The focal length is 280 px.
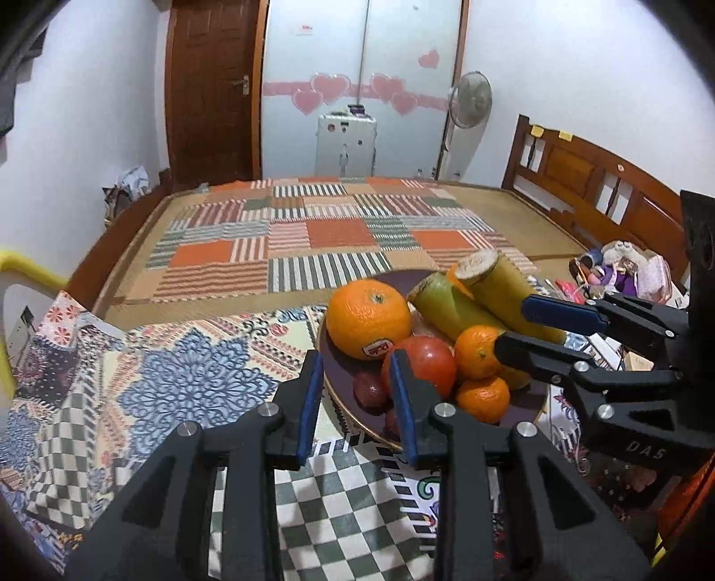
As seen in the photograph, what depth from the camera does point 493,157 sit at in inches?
62.14

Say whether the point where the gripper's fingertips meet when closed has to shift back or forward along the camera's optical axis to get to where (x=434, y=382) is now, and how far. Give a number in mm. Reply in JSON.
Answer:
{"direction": "forward", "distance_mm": 19}

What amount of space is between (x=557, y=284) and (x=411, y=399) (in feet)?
2.817

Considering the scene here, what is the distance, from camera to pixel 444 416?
7.3 centimetres

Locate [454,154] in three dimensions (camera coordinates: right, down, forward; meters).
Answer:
(0.732, -1.019, 1.825)

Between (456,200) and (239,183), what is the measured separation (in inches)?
38.34

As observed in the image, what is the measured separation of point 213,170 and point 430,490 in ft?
9.071

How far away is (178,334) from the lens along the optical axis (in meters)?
0.216

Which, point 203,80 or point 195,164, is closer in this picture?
point 203,80

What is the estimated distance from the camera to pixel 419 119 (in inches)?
72.19

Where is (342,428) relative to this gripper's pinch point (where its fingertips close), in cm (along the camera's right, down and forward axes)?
(-1.1, 6.1, 4.0)

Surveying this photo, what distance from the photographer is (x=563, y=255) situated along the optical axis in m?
0.871

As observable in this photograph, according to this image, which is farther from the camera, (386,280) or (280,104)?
(280,104)

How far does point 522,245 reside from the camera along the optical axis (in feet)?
2.854

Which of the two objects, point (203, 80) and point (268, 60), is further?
point (203, 80)

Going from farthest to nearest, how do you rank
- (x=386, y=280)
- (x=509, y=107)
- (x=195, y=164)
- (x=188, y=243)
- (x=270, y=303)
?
(x=195, y=164) → (x=509, y=107) → (x=188, y=243) → (x=270, y=303) → (x=386, y=280)

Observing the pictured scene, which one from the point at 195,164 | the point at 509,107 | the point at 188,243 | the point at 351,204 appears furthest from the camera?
the point at 195,164

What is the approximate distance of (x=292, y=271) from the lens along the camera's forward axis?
2.014 feet

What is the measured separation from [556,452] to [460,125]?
6.427 feet

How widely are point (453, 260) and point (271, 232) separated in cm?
51.8

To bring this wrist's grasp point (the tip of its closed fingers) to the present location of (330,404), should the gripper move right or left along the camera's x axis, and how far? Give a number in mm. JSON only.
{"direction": "left", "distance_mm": 20}

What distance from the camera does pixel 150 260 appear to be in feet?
1.968

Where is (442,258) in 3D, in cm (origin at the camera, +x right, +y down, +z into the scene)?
(22.7, -8.1, 72.0)

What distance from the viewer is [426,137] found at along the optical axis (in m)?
1.943

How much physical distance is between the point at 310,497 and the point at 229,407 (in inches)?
3.41

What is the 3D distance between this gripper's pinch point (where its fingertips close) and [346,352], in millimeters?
60

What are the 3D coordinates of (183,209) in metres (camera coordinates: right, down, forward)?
(-0.663, -0.299, 0.858)
